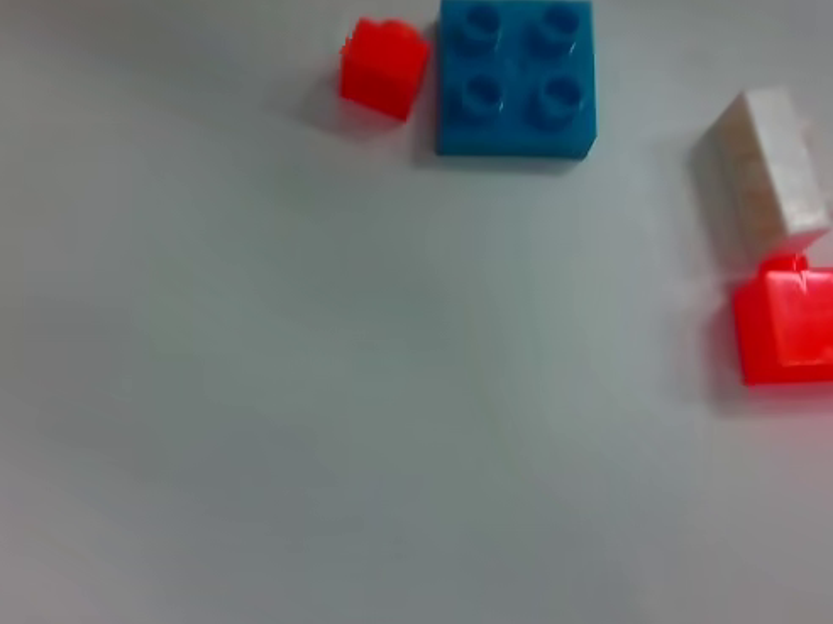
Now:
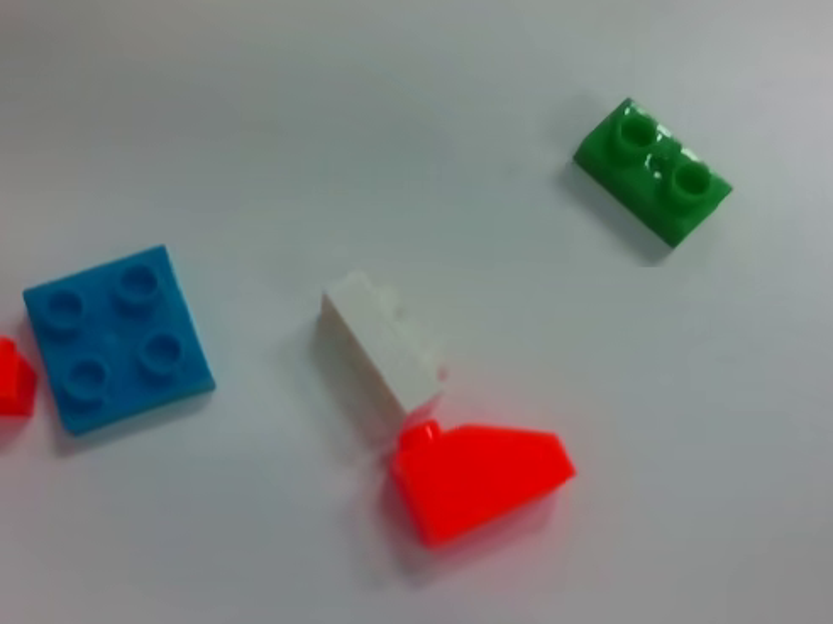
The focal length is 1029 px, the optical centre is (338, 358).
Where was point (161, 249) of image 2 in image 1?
[588, 4]
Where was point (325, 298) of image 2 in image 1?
[739, 101]
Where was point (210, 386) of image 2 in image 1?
[582, 154]
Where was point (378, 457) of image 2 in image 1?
[724, 281]
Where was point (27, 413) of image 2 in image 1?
[402, 117]
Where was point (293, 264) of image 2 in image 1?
[702, 70]
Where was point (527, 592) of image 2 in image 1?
[832, 463]
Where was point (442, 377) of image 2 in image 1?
[830, 221]
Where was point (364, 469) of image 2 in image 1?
[707, 287]
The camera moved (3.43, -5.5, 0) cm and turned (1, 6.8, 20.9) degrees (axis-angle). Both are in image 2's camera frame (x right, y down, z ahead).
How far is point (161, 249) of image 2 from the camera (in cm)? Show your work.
Match in image 1: (588, 4)
Lens distortion: small
Corrected for the turn = (588, 4) rotated by (-1, -6.8, -20.9) degrees = (328, -14)
Shift in y = -14 − 249 = -263 px
Pixels from centre = -14 − 358 = -372 px
Depth = (focal length × move down − pixels from centre × move ahead) ÷ shift = (1029 × (-5.5) − (-372) × 0) ÷ (-263) = (-5659.5 − 0) ÷ (-263) = -5659.5 ÷ (-263) = 21.5 cm
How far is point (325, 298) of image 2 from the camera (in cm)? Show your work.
Match in image 1: (739, 101)
Lens distortion: small
Corrected for the turn = (739, 101) rotated by (-1, -6.8, -20.9) degrees = (496, 28)
Shift in y = 28 − 298 = -270 px
Pixels from centre = 28 − 358 = -330 px
Depth = (focal length × move down − pixels from centre × move ahead) ÷ shift = (1029 × (-5.5) − (-330) × 0) ÷ (-270) = (-5659.5 − 0) ÷ (-270) = -5659.5 ÷ (-270) = 21.0 cm
